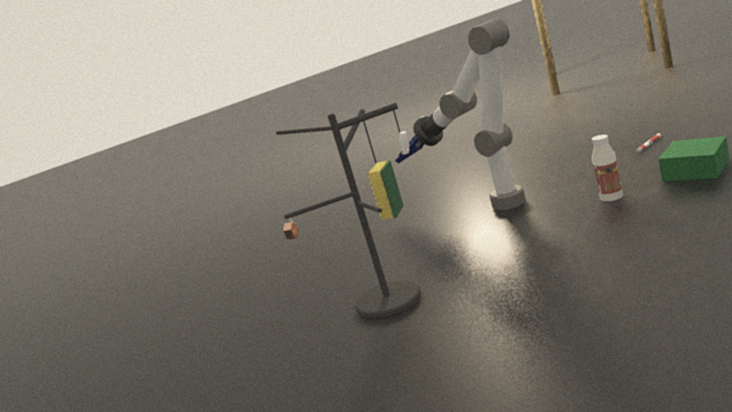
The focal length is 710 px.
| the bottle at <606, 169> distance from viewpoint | 1.43m |
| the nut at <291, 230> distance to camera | 1.16m |
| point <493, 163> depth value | 1.56m |
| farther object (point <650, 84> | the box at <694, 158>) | Point <650, 84> |
